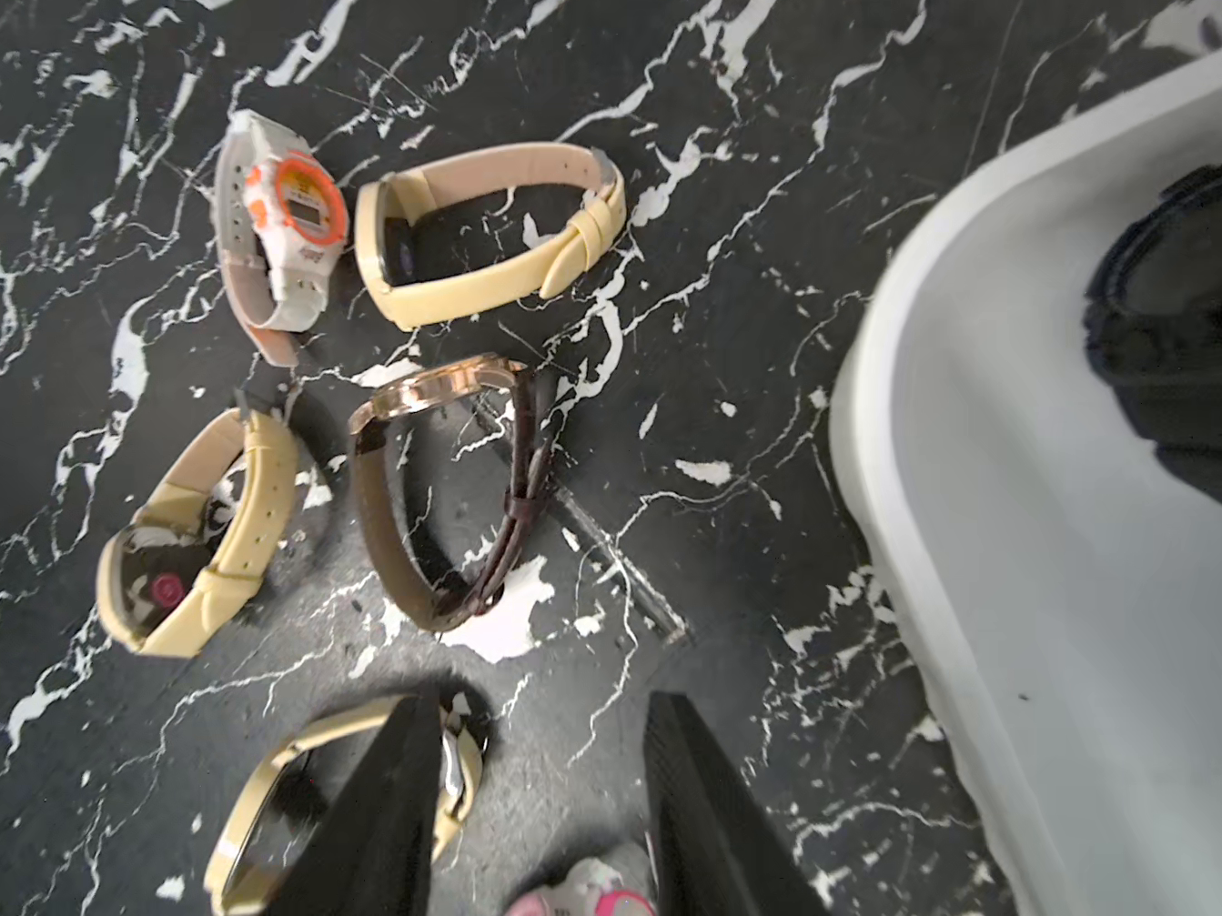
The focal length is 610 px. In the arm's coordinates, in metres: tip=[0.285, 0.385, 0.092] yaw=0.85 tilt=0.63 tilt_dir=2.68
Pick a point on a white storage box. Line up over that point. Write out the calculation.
White storage box: pixel (1126, 629)
Spot straight below the gripper: (604, 607)
Offset right in the picture: about 0.130 m
Offset up in the picture: about 0.001 m
Picture right, in the arm's axes = (cos(yaw), sin(yaw)) = (cos(0.85), sin(0.85)) = (0.660, 0.751)
Picture up, in the arm's axes = (-sin(yaw), cos(yaw)) = (-0.751, 0.660)
Move = offset right * picture right + offset up * picture up = 0.130 * (0.660, 0.751) + 0.001 * (-0.751, 0.660) = (0.085, 0.098) m
Target = tip + move = (0.285, 0.385) + (0.085, 0.098) = (0.370, 0.483) m
Distance to move = sqrt(0.085^2 + 0.098^2) = 0.130 m
Already lined up (within 0.02 m)? 0.130 >= 0.02, so no
